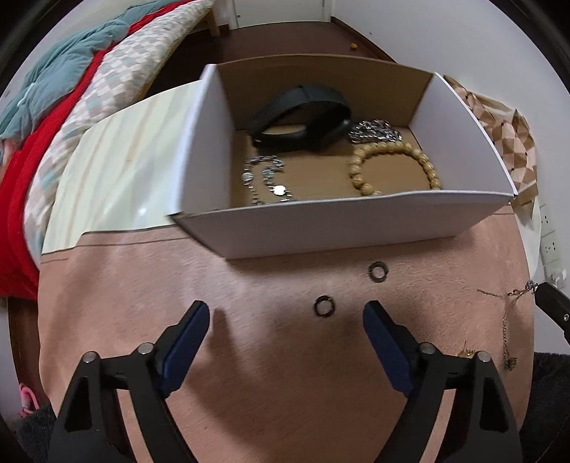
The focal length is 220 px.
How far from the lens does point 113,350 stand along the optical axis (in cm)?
11.5

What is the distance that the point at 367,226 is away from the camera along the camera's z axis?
101 millimetres

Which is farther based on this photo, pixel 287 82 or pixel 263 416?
pixel 287 82

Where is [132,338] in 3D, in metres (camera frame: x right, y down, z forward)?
(-0.112, 0.077, 0.120)

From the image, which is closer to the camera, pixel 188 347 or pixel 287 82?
pixel 188 347

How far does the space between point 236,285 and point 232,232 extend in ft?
0.176

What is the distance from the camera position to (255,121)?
0.466 feet

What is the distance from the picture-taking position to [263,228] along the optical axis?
9.2cm

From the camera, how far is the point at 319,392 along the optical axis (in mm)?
107

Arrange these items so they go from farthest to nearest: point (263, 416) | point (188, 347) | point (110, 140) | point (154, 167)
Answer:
point (110, 140) > point (154, 167) > point (263, 416) > point (188, 347)

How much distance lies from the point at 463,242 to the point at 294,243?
0.465 ft

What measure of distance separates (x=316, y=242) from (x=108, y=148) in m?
0.268

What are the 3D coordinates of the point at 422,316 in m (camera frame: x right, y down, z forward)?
(0.093, 0.057, 0.120)

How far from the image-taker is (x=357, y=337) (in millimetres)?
119

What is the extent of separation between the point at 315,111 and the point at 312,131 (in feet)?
0.056

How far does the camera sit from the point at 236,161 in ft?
0.540

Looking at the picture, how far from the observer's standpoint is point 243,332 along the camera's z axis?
0.123 meters
